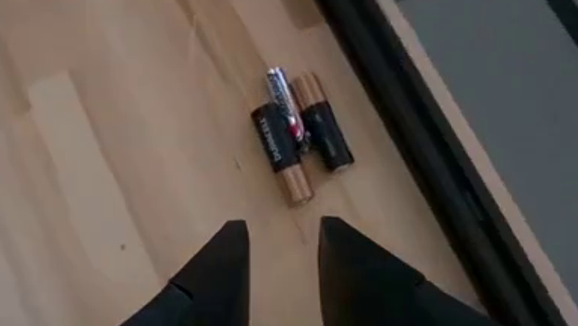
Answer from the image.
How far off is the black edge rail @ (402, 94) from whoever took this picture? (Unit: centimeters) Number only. 24.0
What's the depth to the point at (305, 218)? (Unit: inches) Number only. 9.2
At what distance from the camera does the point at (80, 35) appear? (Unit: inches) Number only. 9.2
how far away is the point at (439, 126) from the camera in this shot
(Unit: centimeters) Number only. 23.7
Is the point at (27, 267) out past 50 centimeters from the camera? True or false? False.
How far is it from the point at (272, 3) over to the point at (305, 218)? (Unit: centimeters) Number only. 11.4
